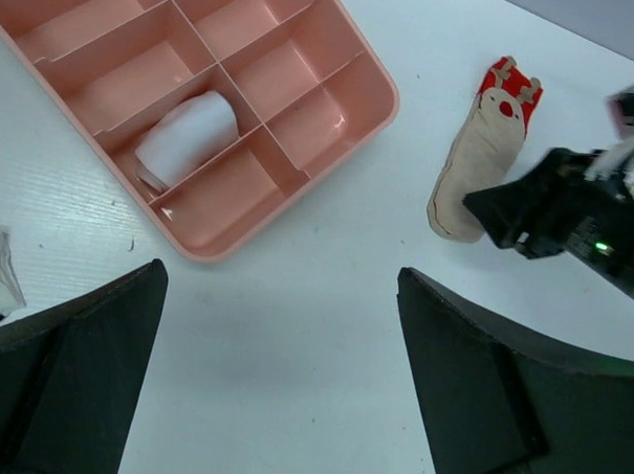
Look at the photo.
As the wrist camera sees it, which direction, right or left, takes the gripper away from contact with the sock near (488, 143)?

left

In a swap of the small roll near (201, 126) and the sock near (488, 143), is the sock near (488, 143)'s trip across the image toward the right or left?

left

